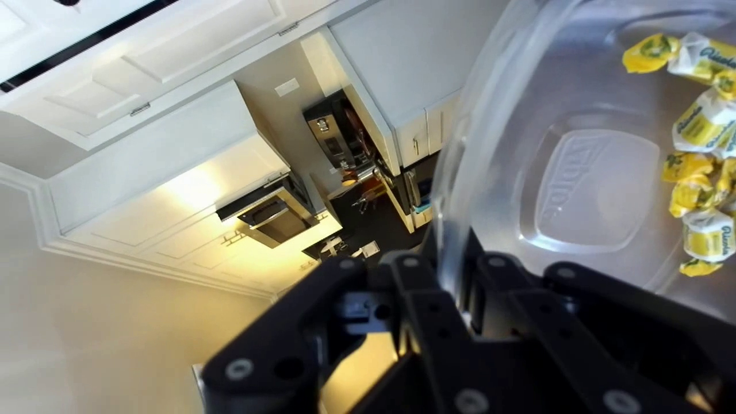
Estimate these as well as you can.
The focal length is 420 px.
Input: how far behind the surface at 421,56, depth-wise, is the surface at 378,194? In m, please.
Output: 1.53
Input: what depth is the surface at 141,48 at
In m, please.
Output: 1.51
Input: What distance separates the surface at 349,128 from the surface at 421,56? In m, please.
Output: 0.78
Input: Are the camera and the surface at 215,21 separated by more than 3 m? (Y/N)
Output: N
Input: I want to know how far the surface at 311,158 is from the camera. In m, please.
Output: 2.61
